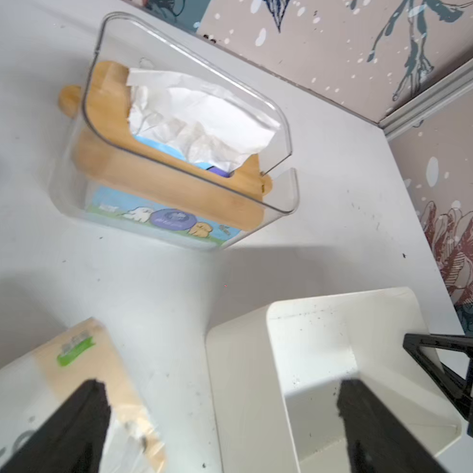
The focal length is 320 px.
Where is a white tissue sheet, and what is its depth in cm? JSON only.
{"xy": [187, 113], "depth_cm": 24.9}
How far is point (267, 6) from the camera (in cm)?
52.5
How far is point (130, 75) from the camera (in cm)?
24.6
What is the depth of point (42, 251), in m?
0.246
